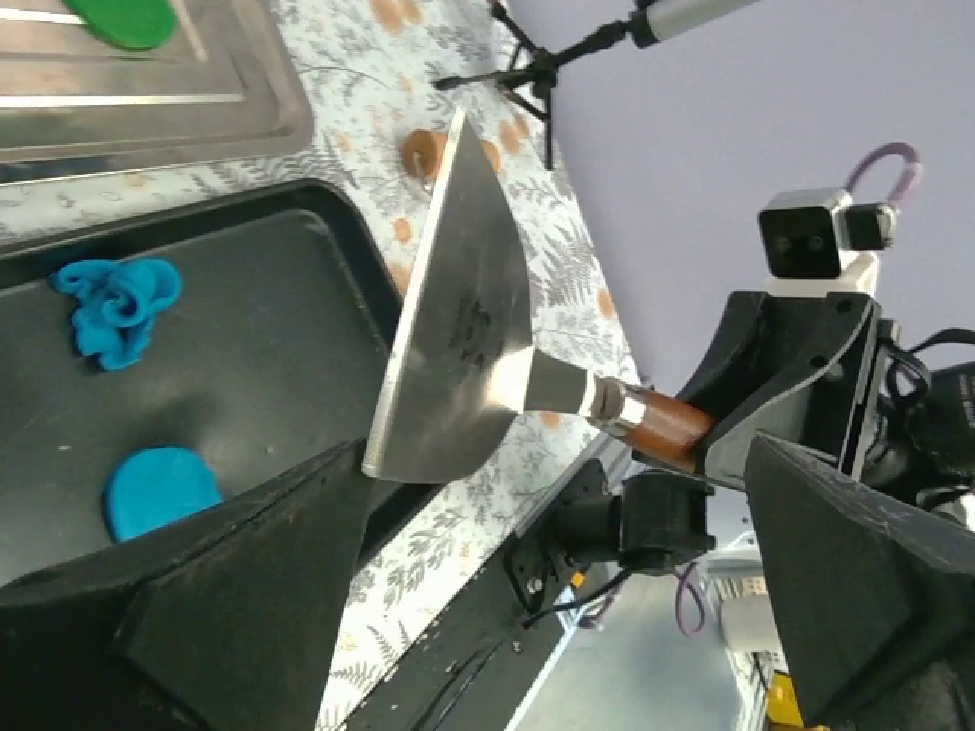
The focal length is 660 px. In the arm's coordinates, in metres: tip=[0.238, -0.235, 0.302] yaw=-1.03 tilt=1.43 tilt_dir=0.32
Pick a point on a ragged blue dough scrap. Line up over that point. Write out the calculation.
Ragged blue dough scrap: pixel (124, 290)
Going straight down, the gripper lands at: (450, 476)
Error right in the picture ~ -0.008 m
Error up in the picture ~ 0.128 m
Picture right, in the arm's axes = (cos(yaw), sin(yaw)) = (cos(-1.03), sin(-1.03)) = (0.515, -0.857)
Picture up, in the arm's axes = (-sin(yaw), cos(yaw)) = (0.857, 0.515)
Move = error right * picture right + error up * picture up = -0.008 * (0.515, -0.857) + 0.128 * (0.857, 0.515) = (0.106, 0.073) m
Target = tip + move = (0.238, -0.235) + (0.106, 0.073) = (0.344, -0.162) m
Length of the move = sqrt(0.106**2 + 0.073**2) = 0.129 m
Lined up to begin with (within 0.02 m)? 0.129 >= 0.02, so no
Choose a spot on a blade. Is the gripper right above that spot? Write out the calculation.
Blade: pixel (451, 395)
Going straight down, the gripper lands at: (450, 476)
Error right in the picture ~ -0.011 m
Error up in the picture ~ 0.016 m
Picture right, in the arm's axes = (cos(yaw), sin(yaw)) = (cos(-1.03), sin(-1.03)) = (0.515, -0.857)
Picture up, in the arm's axes = (-sin(yaw), cos(yaw)) = (0.857, 0.515)
Move = error right * picture right + error up * picture up = -0.011 * (0.515, -0.857) + 0.016 * (0.857, 0.515) = (0.008, 0.018) m
Target = tip + move = (0.238, -0.235) + (0.008, 0.018) = (0.246, -0.217) m
Length of the move = sqrt(0.008**2 + 0.018**2) = 0.01970 m
Lined up (within 0.02 m)? 0.01970 < 0.02, so yes
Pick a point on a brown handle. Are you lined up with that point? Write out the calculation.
Brown handle: pixel (677, 425)
Going straight down, the gripper lands at: (450, 476)
Error right in the picture ~ 0.095 m
Error up in the picture ~ 0.040 m
Picture right, in the arm's axes = (cos(yaw), sin(yaw)) = (cos(-1.03), sin(-1.03)) = (0.515, -0.857)
Picture up, in the arm's axes = (-sin(yaw), cos(yaw)) = (0.857, 0.515)
Move = error right * picture right + error up * picture up = 0.095 * (0.515, -0.857) + 0.040 * (0.857, 0.515) = (0.083, -0.061) m
Target = tip + move = (0.238, -0.235) + (0.083, -0.061) = (0.321, -0.296) m
Length of the move = sqrt(0.083**2 + (-0.061)**2) = 0.103 m
Lined up (within 0.02 m)? 0.103 >= 0.02, so no
